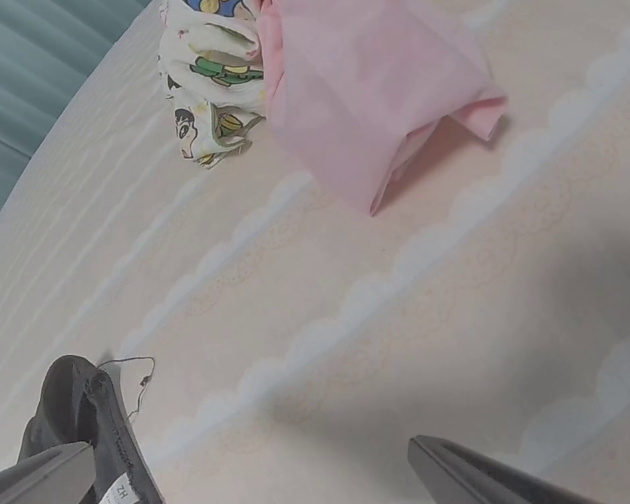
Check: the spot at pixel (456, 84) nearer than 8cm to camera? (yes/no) No.
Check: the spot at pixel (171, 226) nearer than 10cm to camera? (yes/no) No.
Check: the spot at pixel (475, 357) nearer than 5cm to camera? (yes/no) No.
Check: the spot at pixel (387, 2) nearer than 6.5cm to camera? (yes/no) No.
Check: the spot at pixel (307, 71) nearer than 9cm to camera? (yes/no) No.
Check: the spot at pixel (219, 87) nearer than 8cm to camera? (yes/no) No.
